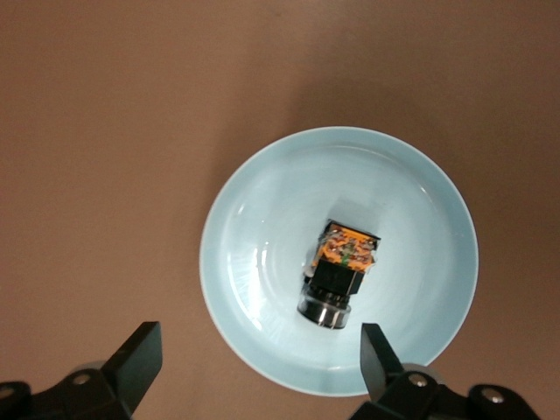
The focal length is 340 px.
[request] Determine the distance from the surface at x=189, y=245 to the surface at x=125, y=17.
(A) 77 millimetres (B) 165 millimetres
[reply] (B) 165 millimetres
[request] Let me check the distance from the surface at x=514, y=139 to the surface at x=78, y=94.
(A) 307 millimetres (B) 49 millimetres (C) 91 millimetres (D) 167 millimetres
[reply] (A) 307 millimetres
[request] Looking at this photo, what's the depth of the surface at x=514, y=139?
(A) 229 millimetres (B) 395 millimetres
[reply] (A) 229 millimetres
